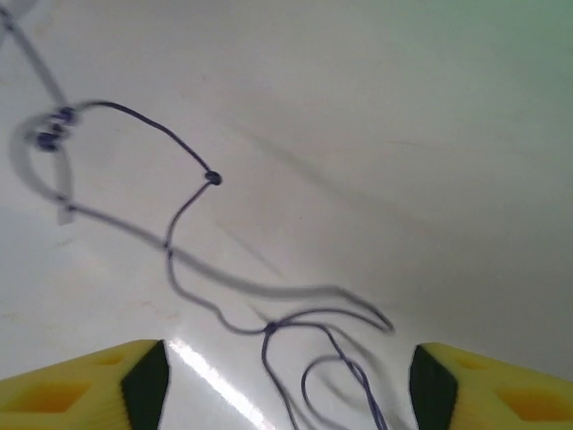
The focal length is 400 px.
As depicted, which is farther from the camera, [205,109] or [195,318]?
[205,109]

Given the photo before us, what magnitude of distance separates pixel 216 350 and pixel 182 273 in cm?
4.4

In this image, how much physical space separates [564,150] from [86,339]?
0.259 metres

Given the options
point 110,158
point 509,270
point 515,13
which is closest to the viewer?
point 509,270

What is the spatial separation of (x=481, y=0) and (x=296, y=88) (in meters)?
0.102

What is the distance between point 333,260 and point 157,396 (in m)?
0.117

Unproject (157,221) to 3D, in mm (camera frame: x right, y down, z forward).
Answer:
(-72, 3, 221)

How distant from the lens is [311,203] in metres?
0.200

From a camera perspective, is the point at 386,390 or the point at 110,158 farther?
the point at 110,158

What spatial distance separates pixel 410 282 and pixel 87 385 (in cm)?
14.4

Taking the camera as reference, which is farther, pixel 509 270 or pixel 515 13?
pixel 515 13

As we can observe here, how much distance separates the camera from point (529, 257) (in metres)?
0.170

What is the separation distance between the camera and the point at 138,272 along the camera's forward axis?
0.715 feet

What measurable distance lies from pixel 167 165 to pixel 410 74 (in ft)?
0.460

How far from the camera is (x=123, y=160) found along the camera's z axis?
23.6 cm

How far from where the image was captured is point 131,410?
0.075 m

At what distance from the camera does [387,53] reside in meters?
0.206

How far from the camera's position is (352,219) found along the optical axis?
193 mm

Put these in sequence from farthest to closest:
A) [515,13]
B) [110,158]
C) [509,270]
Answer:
[110,158] → [515,13] → [509,270]

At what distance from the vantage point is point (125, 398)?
0.239 feet

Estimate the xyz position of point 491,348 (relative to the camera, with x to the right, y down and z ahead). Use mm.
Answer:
(87, 57, 167)

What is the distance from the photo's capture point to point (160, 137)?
23.2 cm

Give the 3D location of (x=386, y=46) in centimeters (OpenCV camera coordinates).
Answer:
(5.2, -8.8, 20.6)
